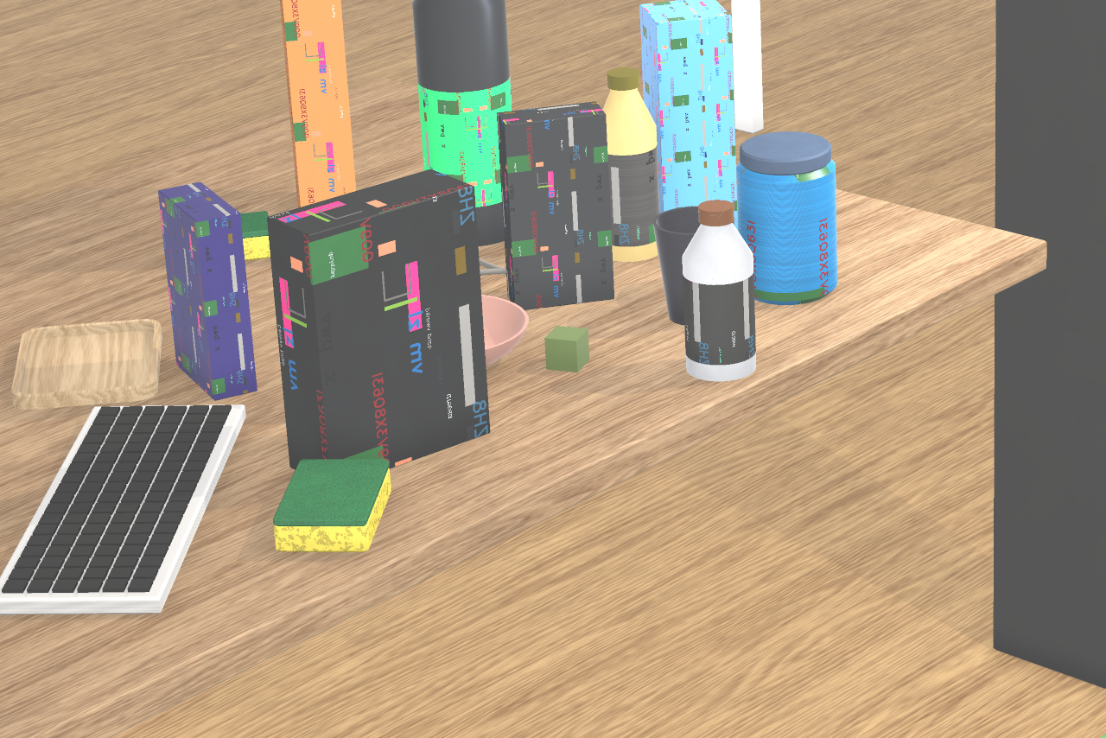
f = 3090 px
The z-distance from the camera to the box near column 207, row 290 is 2.61 m.
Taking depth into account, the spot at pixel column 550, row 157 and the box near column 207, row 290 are 0.35 m apart.
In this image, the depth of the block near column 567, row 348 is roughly 2.66 m.
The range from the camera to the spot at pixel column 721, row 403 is 2.59 m.
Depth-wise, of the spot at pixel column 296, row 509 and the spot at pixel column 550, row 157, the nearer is the spot at pixel column 296, row 509.
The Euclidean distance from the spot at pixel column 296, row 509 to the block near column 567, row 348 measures 0.38 m.
